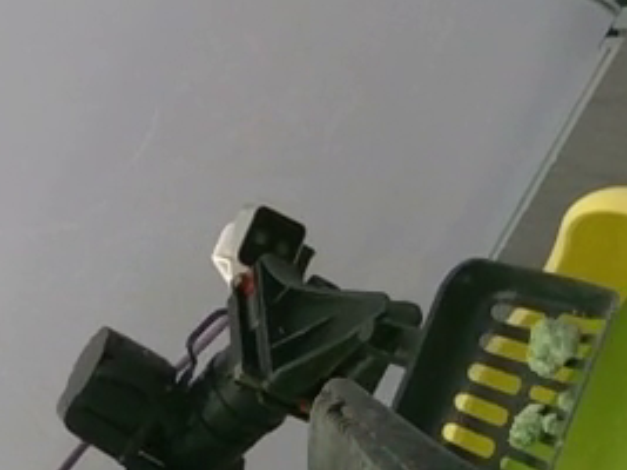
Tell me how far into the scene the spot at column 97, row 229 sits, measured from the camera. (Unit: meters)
0.875m or so.

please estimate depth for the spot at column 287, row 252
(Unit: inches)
Around 26.5in.

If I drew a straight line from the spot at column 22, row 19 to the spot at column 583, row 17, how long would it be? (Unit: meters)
Somewhere around 0.505m.

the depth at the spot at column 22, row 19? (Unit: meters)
It's 0.821m away.

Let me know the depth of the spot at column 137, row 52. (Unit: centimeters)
85.7cm.

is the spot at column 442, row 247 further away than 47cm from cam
Yes

